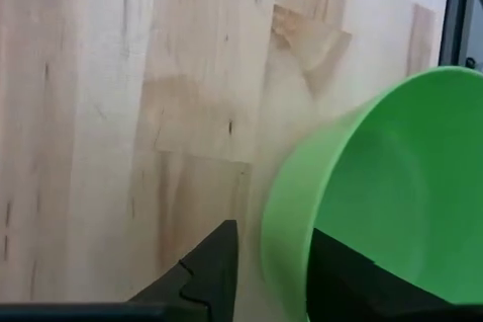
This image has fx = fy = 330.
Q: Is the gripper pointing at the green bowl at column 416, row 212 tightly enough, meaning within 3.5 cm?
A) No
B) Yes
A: A) No
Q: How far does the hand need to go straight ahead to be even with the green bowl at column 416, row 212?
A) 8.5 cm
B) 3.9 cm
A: B) 3.9 cm
